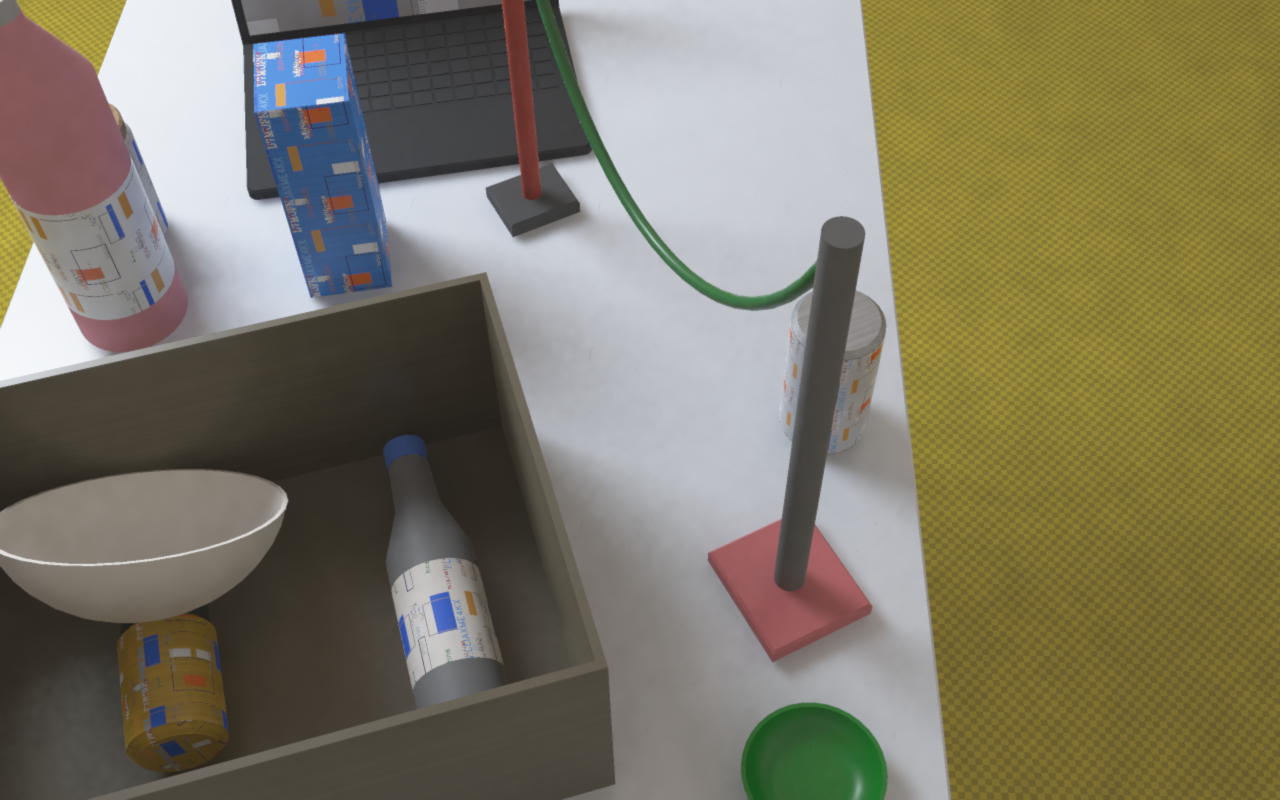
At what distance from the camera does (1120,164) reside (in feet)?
7.174

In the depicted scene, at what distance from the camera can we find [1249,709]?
1641 millimetres

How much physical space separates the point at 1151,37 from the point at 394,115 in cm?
160.1

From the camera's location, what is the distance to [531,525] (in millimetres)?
1002

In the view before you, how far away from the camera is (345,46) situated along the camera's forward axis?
1.023 m

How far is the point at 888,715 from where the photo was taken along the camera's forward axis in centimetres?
91.9

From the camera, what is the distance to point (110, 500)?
3.146 ft

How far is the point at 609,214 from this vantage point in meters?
1.194

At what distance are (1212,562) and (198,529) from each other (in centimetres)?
130.7

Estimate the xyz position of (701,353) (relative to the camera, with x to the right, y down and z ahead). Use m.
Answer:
(0.049, -0.037, 1.103)

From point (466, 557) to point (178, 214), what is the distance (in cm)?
47.0

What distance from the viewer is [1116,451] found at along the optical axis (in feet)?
6.110

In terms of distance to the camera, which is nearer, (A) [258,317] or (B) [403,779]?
(B) [403,779]

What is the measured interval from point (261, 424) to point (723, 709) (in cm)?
37.5

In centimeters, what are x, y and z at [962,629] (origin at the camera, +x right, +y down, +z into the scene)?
(39.5, 28.1, 170.7)

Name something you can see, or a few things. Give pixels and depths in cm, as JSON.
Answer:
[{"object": "jar", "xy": [172, 692], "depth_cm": 86.4}, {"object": "bottle", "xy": [436, 587], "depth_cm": 90.4}]

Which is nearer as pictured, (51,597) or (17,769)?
(51,597)

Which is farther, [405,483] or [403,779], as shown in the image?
[405,483]
